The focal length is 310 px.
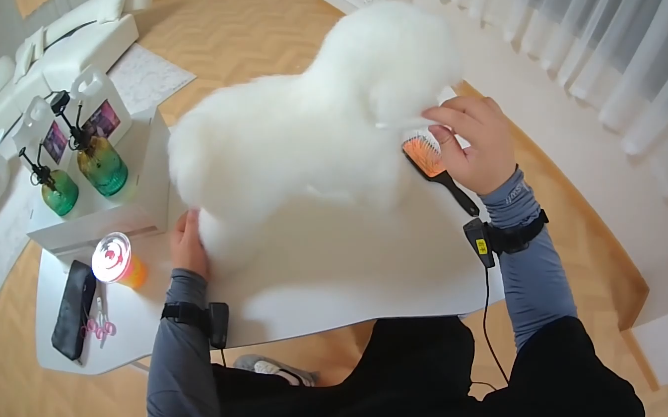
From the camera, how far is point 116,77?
94.09 inches

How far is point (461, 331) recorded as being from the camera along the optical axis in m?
0.59

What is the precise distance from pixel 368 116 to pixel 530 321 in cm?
35.1

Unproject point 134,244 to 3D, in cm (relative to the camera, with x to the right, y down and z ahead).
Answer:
(-41.9, 8.0, 53.7)

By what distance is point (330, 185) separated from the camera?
0.44 m

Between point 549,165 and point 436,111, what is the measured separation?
161.4 centimetres

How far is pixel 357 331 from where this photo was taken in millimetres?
1187

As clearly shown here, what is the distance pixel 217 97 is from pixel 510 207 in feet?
1.28

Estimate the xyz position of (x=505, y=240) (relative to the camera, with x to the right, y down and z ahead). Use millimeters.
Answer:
(219, 45, 349)

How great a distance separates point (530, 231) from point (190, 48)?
302.3 cm

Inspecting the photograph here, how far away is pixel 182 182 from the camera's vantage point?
35.0cm

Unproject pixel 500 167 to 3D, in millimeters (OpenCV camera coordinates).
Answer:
(195, -47, 320)

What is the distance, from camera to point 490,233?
0.36 metres

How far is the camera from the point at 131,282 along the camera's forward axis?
467mm

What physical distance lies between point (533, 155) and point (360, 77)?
5.426ft

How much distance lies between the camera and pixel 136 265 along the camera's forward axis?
471 mm

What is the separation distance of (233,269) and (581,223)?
1.75 m

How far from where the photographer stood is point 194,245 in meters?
0.45
